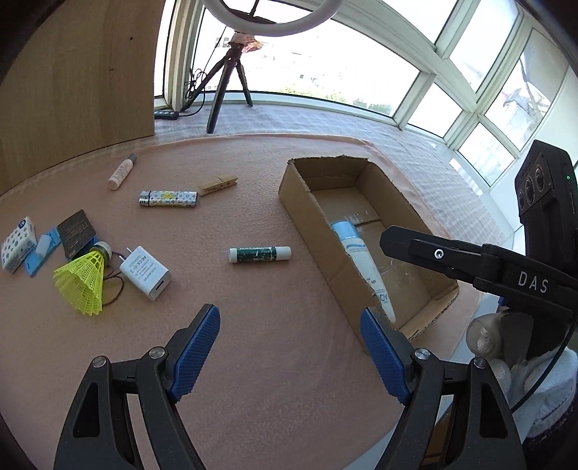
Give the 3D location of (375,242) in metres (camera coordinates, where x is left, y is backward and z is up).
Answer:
(-0.148, -0.363, 0.003)

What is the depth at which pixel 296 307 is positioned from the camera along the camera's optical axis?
10.26 inches

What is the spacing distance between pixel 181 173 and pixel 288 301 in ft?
0.849

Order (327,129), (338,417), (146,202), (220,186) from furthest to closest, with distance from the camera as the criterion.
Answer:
(327,129) → (220,186) → (146,202) → (338,417)

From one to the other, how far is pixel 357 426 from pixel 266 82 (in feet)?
2.639

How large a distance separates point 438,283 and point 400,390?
0.331m

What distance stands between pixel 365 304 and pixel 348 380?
98 millimetres

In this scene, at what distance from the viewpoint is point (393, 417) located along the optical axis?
8.04 inches

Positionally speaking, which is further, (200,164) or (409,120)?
(409,120)

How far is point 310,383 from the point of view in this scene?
214mm

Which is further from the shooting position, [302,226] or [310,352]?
[302,226]

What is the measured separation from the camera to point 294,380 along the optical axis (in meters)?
0.211

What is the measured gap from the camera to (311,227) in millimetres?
286

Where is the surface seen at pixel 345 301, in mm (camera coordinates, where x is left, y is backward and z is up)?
(-68, -261, -70)

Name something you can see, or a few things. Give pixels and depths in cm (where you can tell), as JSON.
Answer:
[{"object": "white cap", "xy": [283, 253], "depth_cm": 27.7}, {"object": "patterned lighter", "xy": [169, 198], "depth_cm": 27.5}, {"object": "yellow shuttlecock", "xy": [84, 280]}, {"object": "small pink tube", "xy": [122, 172], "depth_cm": 26.8}, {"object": "pink cloth", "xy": [275, 347], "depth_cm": 22.7}, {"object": "white charger plug", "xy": [145, 272], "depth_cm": 20.0}]

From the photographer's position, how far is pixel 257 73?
512 millimetres

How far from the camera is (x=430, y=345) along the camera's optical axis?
285mm

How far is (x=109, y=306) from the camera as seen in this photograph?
0.187 m
